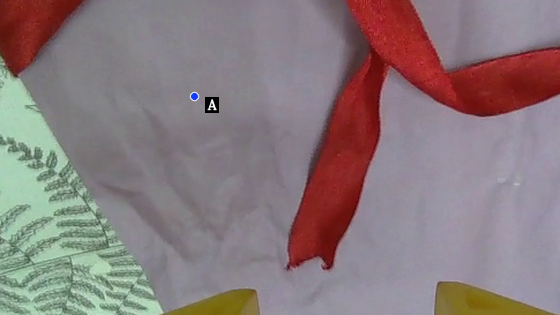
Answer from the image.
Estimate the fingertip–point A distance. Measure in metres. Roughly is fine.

Around 0.08 metres to point A.

